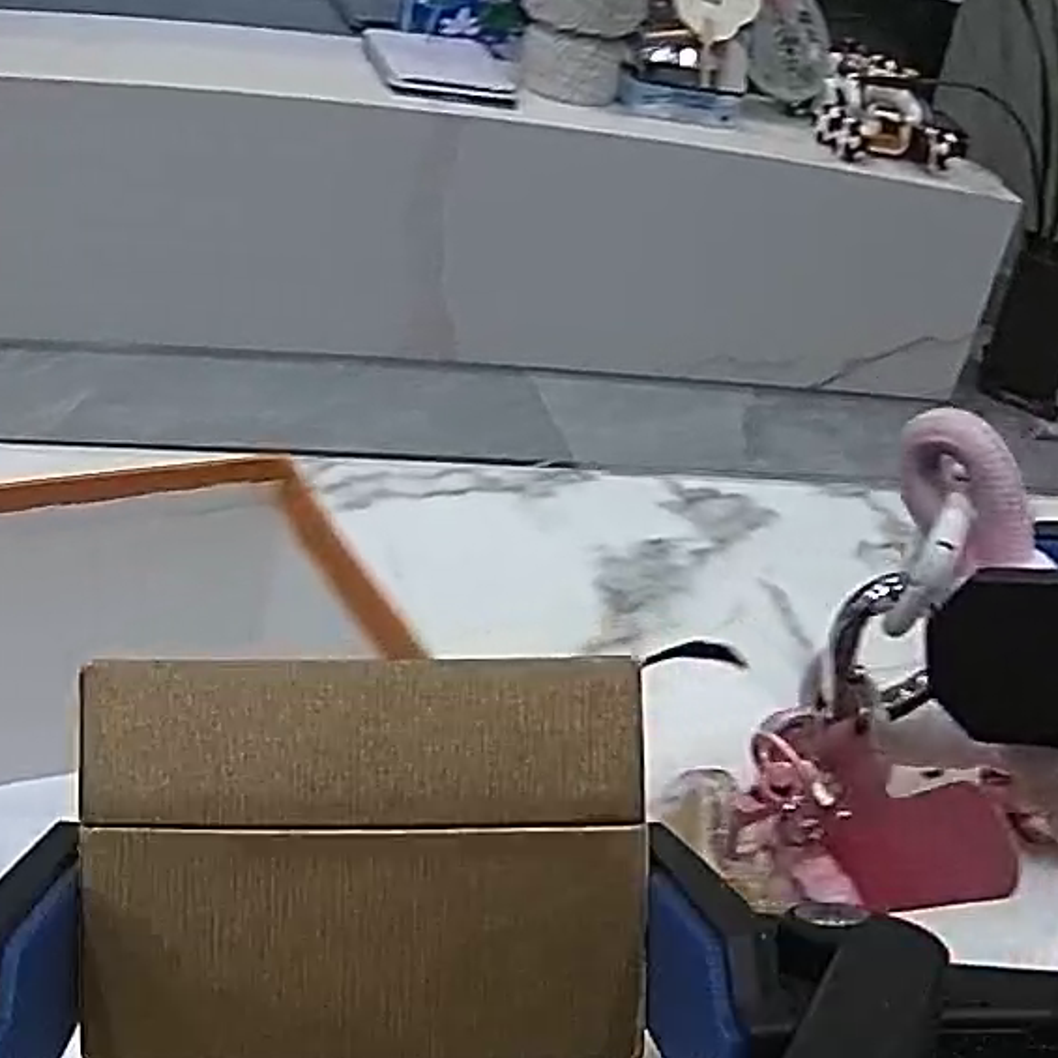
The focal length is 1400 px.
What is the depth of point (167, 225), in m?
1.437
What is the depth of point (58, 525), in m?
0.379
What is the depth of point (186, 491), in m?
0.391
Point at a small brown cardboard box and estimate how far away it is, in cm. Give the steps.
Location: (324, 862)
Edge pixels: (81, 867), (645, 865)
Apparent span = √((645 - 81)² + (867 - 865)²) = 564 px
Real span ≈ 5.4 cm
Depth = focal length · real span / apparent span = 1400 · 5.4 / 564 = 13.4 cm
